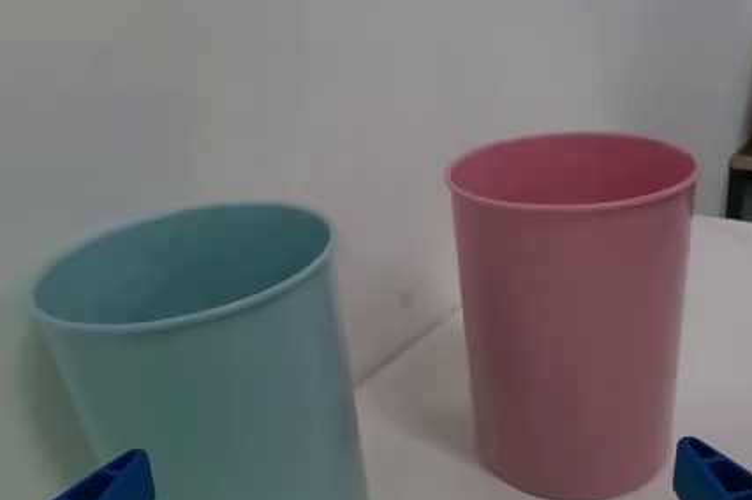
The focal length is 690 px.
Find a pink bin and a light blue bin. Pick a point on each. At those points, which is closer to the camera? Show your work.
Pink bin: at (575, 319), depth ~ 42.7 cm
Light blue bin: at (221, 441), depth ~ 34.7 cm
Comparison: 34.7 < 42.7
Closer to the camera: light blue bin
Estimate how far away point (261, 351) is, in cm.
33.7
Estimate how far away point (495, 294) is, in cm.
44.3
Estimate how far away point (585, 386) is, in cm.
44.8
